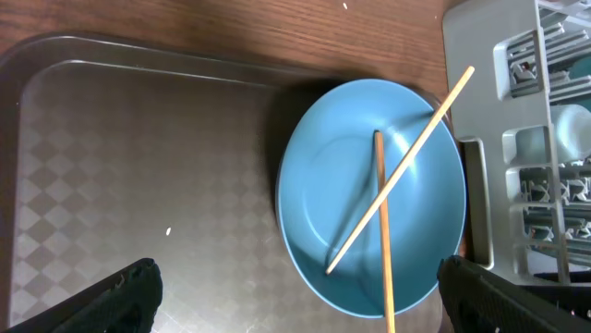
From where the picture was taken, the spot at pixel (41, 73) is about 20.3 cm away.
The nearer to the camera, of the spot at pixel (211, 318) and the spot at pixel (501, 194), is the spot at pixel (211, 318).
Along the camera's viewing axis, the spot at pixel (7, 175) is 19.1 cm out.
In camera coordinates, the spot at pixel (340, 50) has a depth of 31.0 cm.
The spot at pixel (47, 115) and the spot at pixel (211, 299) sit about 17.8 cm from each other.
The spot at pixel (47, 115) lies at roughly 20.3 cm from the camera.
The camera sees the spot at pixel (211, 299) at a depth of 23.9 cm.
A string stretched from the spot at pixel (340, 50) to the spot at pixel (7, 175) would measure 28.8 cm.
